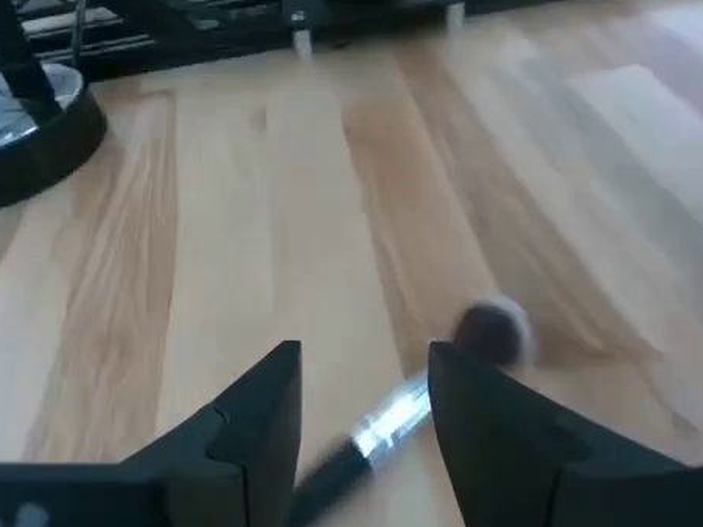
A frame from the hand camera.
If you measured straight from point <661, 478> to the silver-ferruled brush at <397, 415> with a ruler, what would you get, in cm? A rough figure will do.
12

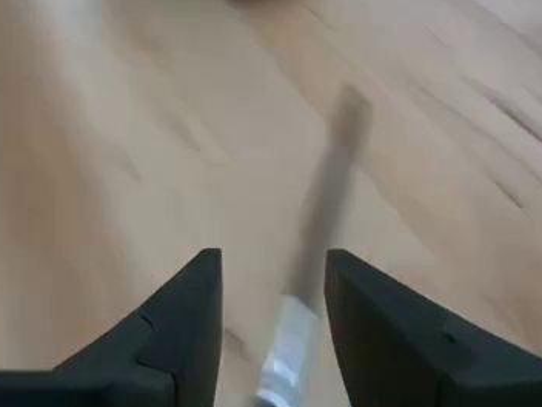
If you measured straight from point <107, 196> to point <20, 353> with a ruler, what would you get, in cm? A rough figure will do.
6

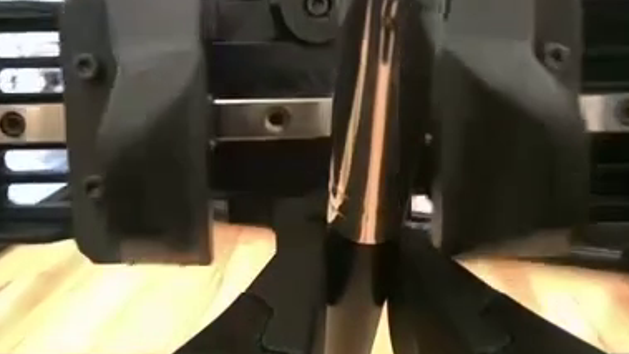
If you measured straight from point <516, 263> to point <575, 143> with a ruler, what would you get, in cm? A rough figure will do.
60

